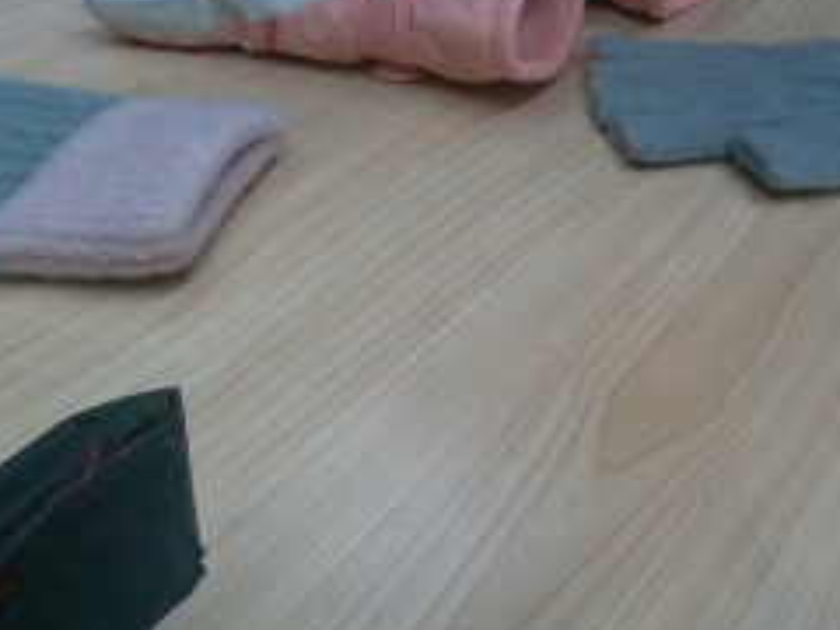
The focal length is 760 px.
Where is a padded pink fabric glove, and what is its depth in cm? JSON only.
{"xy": [477, 29], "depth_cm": 24.9}
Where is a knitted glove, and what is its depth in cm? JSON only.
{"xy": [838, 113], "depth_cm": 25.6}
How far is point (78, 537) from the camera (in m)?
0.068
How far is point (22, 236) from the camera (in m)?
0.190
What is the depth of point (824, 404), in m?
0.174
